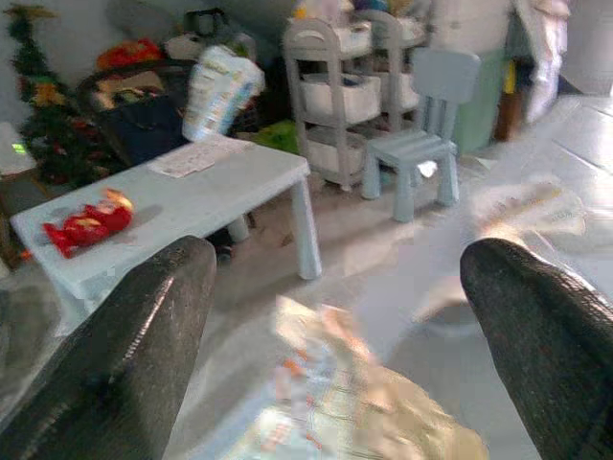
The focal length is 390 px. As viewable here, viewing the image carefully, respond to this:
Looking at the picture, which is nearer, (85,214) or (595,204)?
(595,204)

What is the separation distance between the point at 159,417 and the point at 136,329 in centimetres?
1.8

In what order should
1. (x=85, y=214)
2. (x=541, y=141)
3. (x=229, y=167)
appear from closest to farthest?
(x=541, y=141), (x=85, y=214), (x=229, y=167)

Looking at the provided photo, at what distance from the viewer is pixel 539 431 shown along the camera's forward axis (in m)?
0.074

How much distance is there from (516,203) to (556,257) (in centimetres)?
9.5

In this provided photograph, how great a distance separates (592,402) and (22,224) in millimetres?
1238

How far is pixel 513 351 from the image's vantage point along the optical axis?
0.080 metres

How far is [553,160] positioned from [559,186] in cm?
6.7

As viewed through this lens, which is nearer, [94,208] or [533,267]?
[533,267]

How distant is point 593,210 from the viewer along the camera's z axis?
288 millimetres

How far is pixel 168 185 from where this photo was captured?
1.102 metres

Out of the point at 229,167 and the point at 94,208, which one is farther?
the point at 229,167

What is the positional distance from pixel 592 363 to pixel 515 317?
1.9 cm

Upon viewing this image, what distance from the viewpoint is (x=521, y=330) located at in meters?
0.077

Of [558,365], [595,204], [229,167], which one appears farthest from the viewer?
[229,167]

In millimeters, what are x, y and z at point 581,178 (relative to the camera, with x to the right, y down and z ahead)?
(261, -44, 365)

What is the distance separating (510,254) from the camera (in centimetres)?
8.8

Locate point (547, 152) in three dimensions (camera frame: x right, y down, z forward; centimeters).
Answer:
(26.7, -8.0, 42.6)

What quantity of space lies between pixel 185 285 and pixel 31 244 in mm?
1067

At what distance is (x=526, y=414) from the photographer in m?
0.078

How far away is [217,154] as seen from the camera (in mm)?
1246

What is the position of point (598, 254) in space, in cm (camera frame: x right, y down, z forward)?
(18.6, 1.9, 24.6)

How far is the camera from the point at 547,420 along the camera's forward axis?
0.234ft
